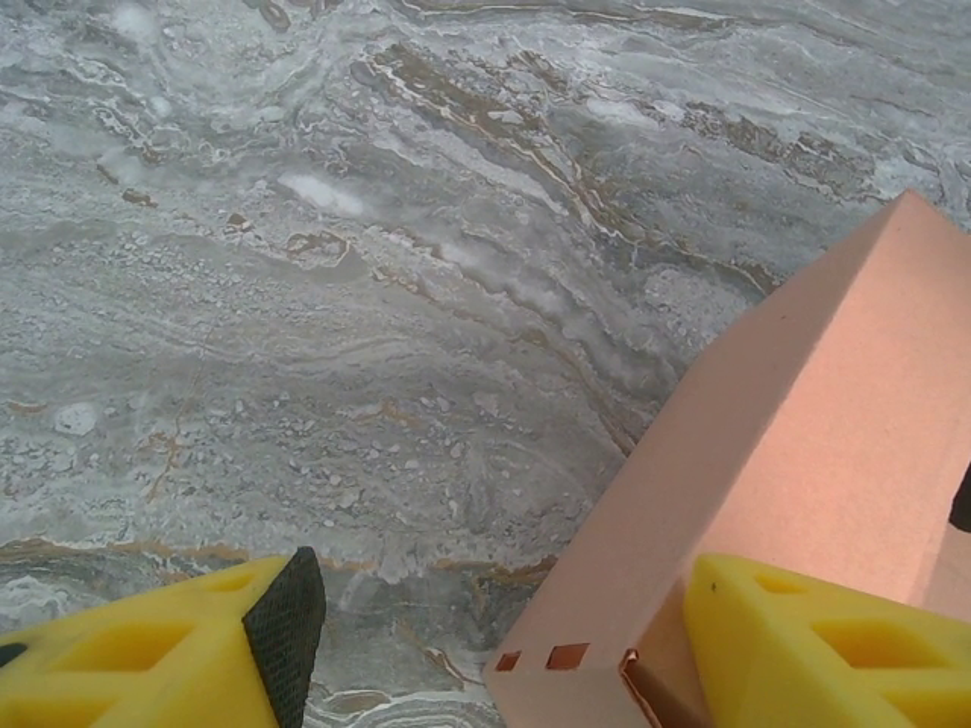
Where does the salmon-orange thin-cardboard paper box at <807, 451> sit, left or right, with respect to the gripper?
That's right.
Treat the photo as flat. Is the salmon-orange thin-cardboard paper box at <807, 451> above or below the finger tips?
In the photo, the salmon-orange thin-cardboard paper box at <807, 451> is above the finger tips.
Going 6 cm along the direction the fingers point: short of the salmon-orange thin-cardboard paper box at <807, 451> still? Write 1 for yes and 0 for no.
0
